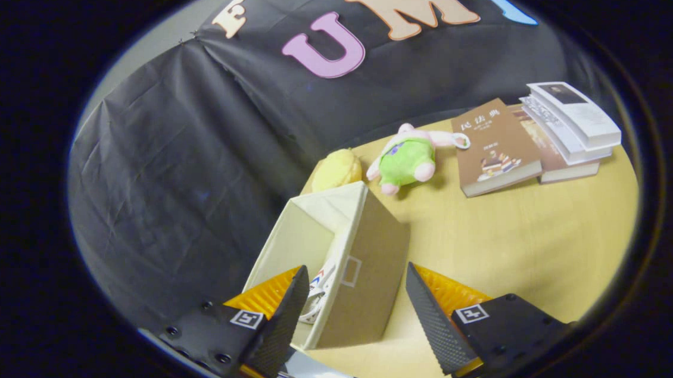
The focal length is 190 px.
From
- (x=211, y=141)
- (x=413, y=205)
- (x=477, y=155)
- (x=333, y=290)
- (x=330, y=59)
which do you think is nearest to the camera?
(x=333, y=290)

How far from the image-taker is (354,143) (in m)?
0.96

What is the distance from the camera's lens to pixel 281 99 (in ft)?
2.85

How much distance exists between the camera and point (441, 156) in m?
0.44

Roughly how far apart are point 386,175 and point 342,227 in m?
0.16

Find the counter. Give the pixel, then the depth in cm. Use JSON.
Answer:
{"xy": [508, 240], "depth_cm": 21.4}

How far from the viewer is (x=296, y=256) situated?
1.249ft

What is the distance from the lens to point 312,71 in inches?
27.53

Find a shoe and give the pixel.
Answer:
(321, 288)

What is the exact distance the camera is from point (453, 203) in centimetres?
34.0

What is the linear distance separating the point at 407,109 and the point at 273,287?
808 millimetres

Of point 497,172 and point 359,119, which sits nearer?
point 497,172

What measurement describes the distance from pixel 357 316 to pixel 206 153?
903mm

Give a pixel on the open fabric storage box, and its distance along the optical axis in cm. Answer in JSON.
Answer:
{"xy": [365, 258], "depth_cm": 23.5}

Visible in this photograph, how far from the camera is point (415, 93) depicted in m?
0.62

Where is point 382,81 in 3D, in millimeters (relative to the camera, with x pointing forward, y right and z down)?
(634, 165, -482)

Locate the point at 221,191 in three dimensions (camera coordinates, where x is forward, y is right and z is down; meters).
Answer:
(0.766, -0.517, 0.008)

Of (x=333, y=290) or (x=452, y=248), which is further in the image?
(x=452, y=248)

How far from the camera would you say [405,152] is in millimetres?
374

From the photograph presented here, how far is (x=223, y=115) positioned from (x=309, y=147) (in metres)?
0.53
